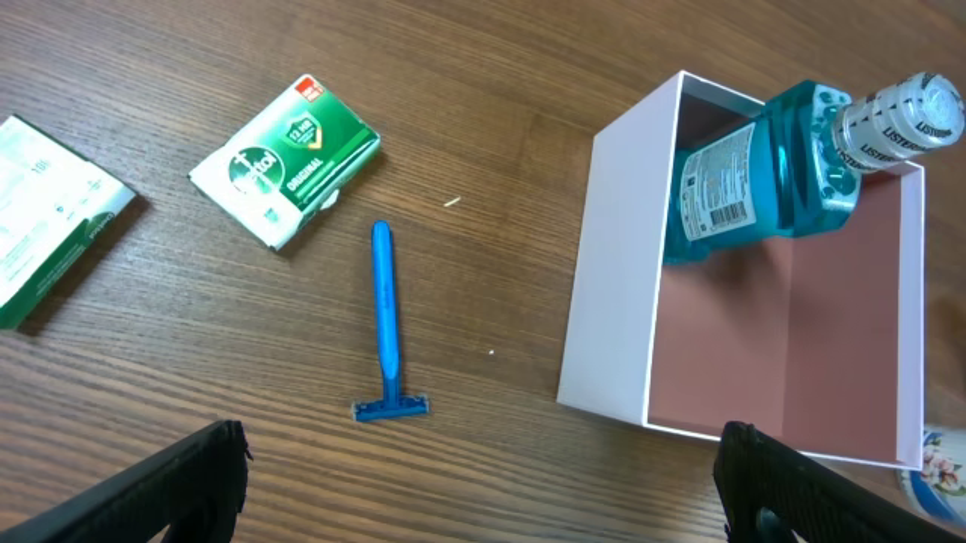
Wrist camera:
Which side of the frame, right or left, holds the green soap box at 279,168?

left

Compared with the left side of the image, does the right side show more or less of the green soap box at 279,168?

less

